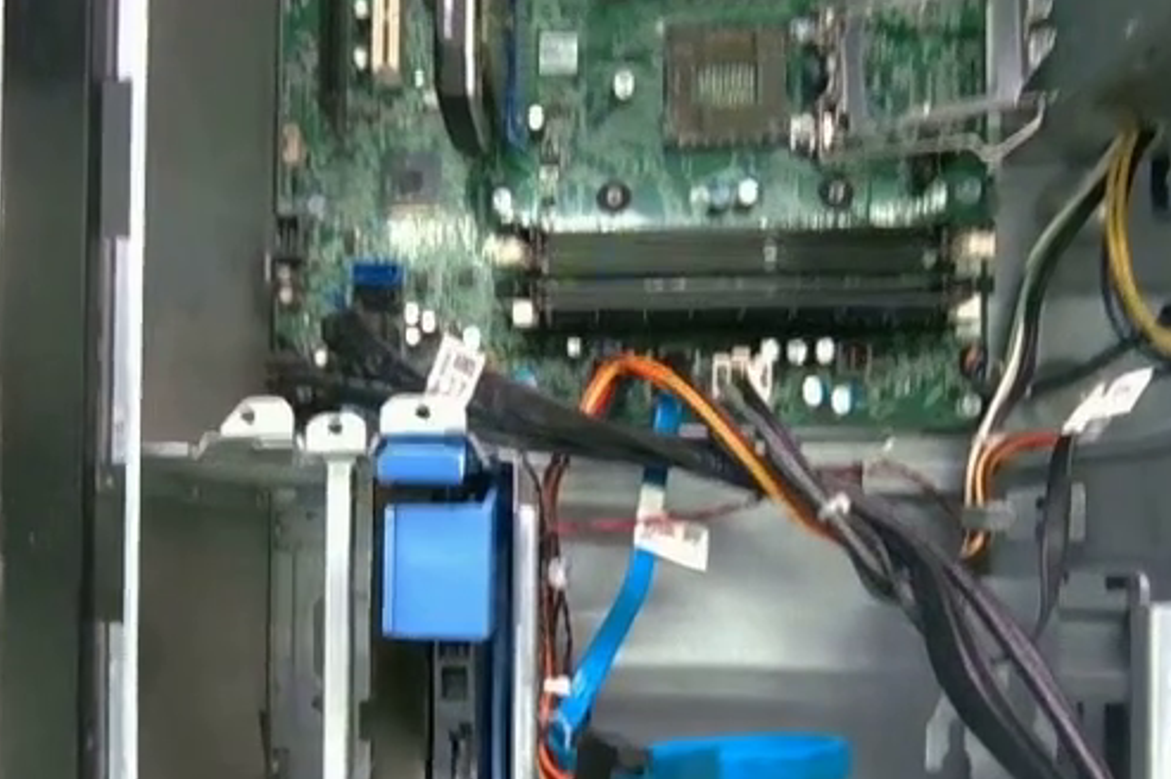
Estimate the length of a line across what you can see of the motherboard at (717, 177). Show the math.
Real size ~ 24.5 cm
Edges: (278, 159), (990, 189)
Apparent size = sqrt((990 - 278)**2 + (189 - 159)**2) = 713 px
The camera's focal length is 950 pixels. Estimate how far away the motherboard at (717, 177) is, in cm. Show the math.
Depth = focal length * real size / apparent size = 950 * 24.5 / 713 = 32.6 cm
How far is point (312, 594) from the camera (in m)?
0.35
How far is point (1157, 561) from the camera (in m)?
0.22
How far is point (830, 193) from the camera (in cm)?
32.0
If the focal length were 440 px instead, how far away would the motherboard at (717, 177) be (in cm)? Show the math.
Depth = focal length * real size / apparent size = 440 * 24.5 / 713 = 15.1 cm
